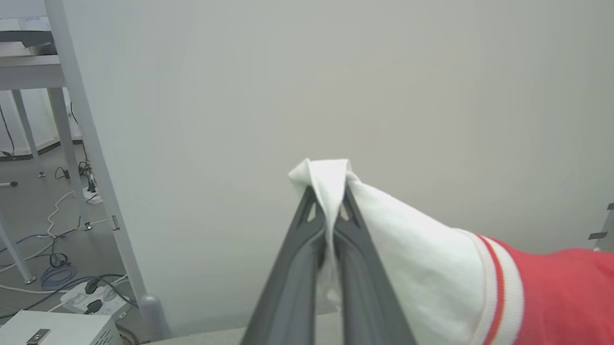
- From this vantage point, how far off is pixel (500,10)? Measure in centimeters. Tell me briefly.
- Pixel (500,10) lies at roughly 46.8 cm from the camera.
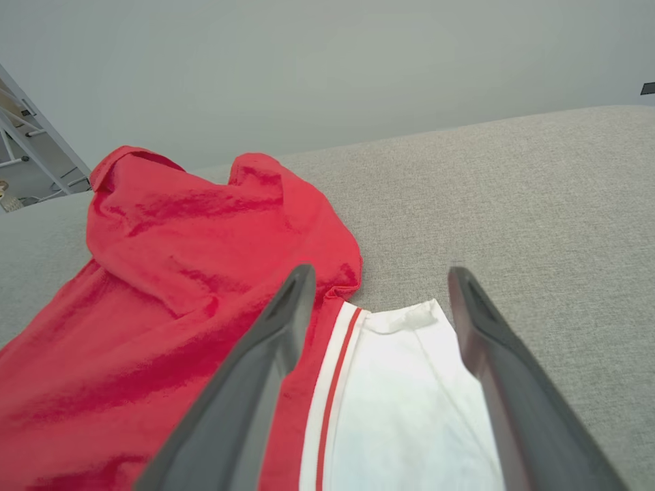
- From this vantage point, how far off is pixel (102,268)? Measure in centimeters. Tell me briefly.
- Pixel (102,268) lies at roughly 31.4 cm from the camera.
